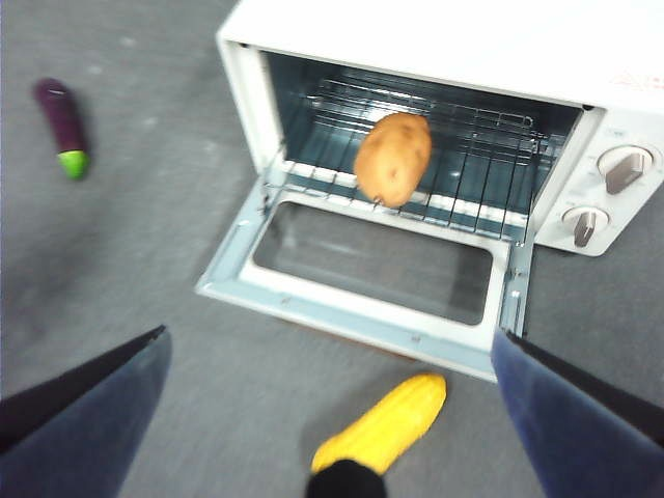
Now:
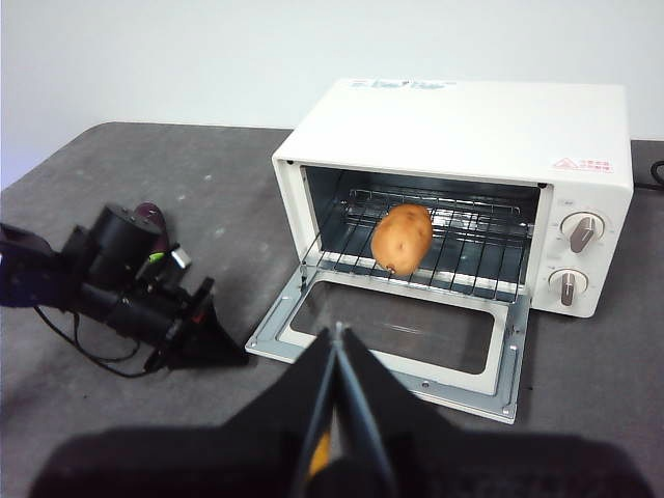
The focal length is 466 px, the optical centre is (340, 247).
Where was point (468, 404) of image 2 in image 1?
[464, 362]
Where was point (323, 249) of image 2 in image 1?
[287, 158]
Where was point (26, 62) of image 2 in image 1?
out of view
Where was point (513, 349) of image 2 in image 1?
[514, 295]
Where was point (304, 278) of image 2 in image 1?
[266, 199]
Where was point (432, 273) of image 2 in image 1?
[426, 199]
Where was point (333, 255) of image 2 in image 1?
[301, 168]
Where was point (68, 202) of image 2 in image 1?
out of view
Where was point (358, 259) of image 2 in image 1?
[335, 176]
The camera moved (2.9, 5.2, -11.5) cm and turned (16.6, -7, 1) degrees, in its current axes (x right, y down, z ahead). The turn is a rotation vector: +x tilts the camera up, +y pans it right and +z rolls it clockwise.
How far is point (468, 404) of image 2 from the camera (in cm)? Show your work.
Same point in image 1: (464, 362)
Lens distortion: small
With the camera's turn undone = (464, 362) rotated by (-16.6, 7, -1) degrees = (552, 528)
Disparity in y = 528 − 404 = 124 px
Pixels from centre = 528 − 247 = 281 px
Depth = (focal length × move down − pixels from centre × move ahead) ÷ disparity = (466 × 5.2 − 281 × (-11.5)) ÷ 124 = (2423.2 − (-3231.5)) ÷ 124 = 5654.7 ÷ 124 = 45.6 cm
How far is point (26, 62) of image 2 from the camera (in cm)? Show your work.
Same point in image 1: out of view, so can't triangulate
Estimated depth ≈ 108.3 cm
